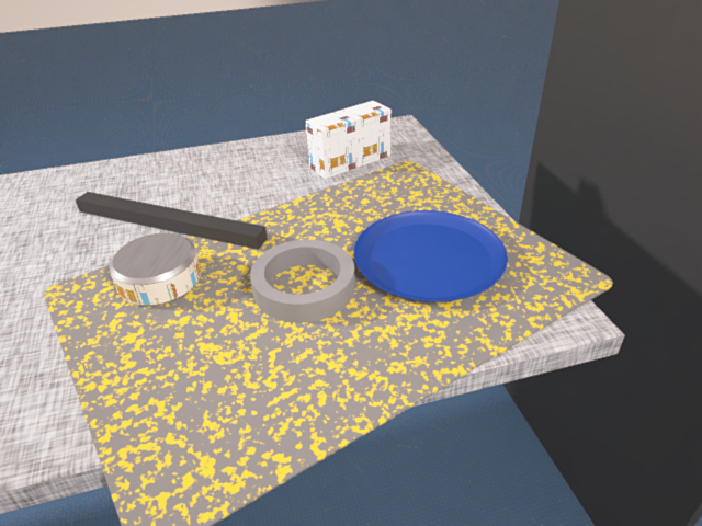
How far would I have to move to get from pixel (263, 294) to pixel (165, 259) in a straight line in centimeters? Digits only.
11.2
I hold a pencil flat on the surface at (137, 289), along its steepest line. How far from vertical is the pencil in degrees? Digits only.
1
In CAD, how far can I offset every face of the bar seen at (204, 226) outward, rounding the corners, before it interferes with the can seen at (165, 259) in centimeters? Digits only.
4.0
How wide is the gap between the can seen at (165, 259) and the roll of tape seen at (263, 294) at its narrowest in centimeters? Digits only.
5.9
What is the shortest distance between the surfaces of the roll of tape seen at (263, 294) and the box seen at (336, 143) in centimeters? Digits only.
17.8
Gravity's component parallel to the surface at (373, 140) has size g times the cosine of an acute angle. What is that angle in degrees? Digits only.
0
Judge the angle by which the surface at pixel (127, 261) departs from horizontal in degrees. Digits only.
0
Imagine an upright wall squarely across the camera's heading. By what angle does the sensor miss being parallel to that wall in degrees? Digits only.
38
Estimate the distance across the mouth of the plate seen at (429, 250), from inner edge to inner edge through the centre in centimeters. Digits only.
15.9
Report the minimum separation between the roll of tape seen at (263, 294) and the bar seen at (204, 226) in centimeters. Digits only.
3.7
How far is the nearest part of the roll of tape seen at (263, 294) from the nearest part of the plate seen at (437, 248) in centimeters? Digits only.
0.6
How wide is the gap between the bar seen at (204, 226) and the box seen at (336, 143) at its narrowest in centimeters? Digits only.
15.3
